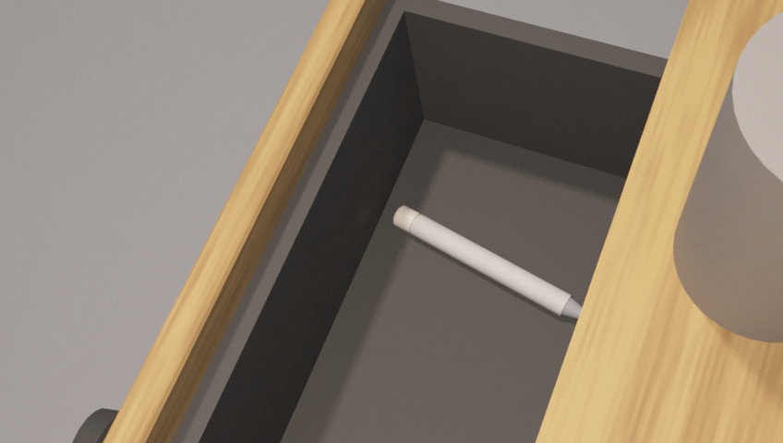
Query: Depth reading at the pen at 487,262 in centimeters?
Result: Its depth is about 37.3 cm.
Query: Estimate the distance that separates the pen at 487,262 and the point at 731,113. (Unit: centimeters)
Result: About 19.5 cm, straight-line.
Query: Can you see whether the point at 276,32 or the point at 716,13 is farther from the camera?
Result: The point at 276,32 lies farther out.
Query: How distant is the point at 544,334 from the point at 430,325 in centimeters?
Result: Roughly 4.5 cm.
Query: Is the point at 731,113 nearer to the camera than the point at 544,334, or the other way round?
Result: The point at 731,113 is in front.
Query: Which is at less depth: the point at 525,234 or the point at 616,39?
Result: the point at 525,234
